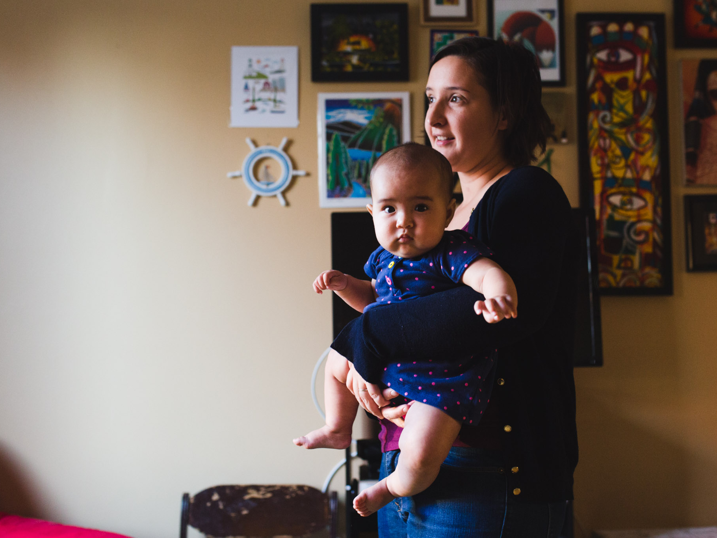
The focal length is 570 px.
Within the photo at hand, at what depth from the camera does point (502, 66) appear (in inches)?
40.1

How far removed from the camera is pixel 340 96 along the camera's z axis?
8.47 ft

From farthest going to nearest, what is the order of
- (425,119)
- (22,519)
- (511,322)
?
(22,519) → (425,119) → (511,322)

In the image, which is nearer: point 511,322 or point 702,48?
point 511,322

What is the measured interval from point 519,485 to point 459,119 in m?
0.61

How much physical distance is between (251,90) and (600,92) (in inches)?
62.4

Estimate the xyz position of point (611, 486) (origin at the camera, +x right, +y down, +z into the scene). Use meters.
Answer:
(1.12, 0.96, 2.58)

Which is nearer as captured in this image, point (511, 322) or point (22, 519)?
point (511, 322)

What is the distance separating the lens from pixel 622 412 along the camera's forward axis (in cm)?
259

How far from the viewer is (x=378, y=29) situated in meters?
2.59

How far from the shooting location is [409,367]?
2.88 feet

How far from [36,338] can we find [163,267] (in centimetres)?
65

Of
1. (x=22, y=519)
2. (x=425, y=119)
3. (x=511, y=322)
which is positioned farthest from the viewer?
(x=22, y=519)

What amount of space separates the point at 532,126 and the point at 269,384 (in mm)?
1830

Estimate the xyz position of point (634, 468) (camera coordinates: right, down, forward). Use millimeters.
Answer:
(1225, 885, 2588)

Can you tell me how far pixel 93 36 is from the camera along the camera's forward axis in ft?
8.56

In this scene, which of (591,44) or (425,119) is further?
(591,44)

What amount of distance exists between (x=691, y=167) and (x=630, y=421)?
46.5 inches

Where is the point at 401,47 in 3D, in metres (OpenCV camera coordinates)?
(0.19, -0.99, 2.58)

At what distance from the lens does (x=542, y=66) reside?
263cm

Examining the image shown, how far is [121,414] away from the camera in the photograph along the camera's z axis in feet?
8.30

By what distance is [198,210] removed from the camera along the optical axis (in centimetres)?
258

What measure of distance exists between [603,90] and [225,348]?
81.3 inches
